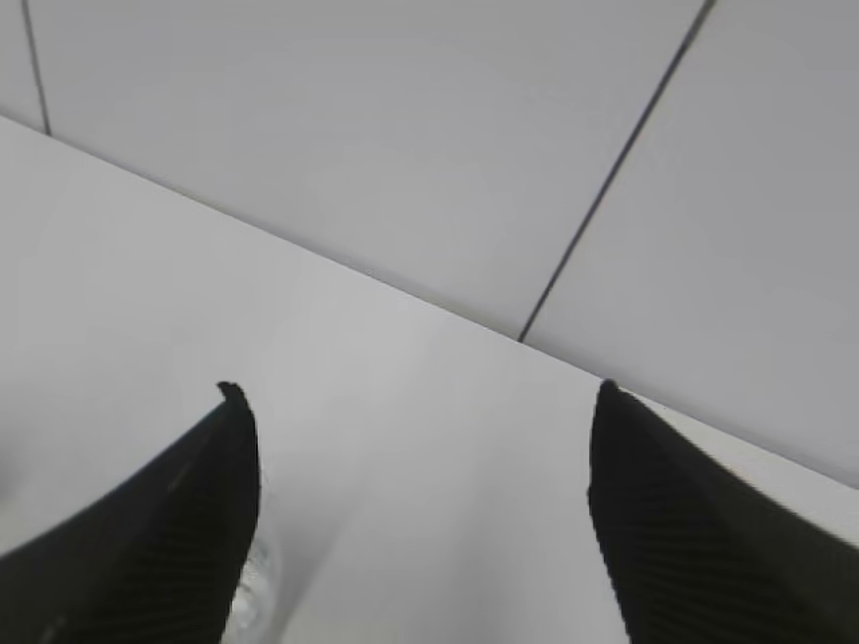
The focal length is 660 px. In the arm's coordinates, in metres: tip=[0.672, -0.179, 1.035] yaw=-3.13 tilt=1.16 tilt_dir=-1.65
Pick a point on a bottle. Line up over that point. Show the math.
Bottle: pixel (257, 591)
Spot straight below the gripper: below the picture
Gap right in the picture ≈ -0.029 m
Gap up in the picture ≈ 0.050 m
Picture right, in the arm's axes = (cos(yaw), sin(yaw)) = (cos(-3.13), sin(-3.13)) = (-1.000, -0.012)
Picture up, in the arm's axes = (-sin(yaw), cos(yaw)) = (0.012, -1.000)
Move = gap right · picture right + gap up · picture up = -0.029 · (-1.000, -0.012) + 0.050 · (0.012, -1.000) = (0.030, -0.050) m
Goal = tip + move = (0.672, -0.179) + (0.030, -0.050) = (0.702, -0.229) m
Length of the move = √(0.030² + (-0.050)²) = 0.058 m
Already lined up (within 0.02 m)? 0.058 ≥ 0.02, so no
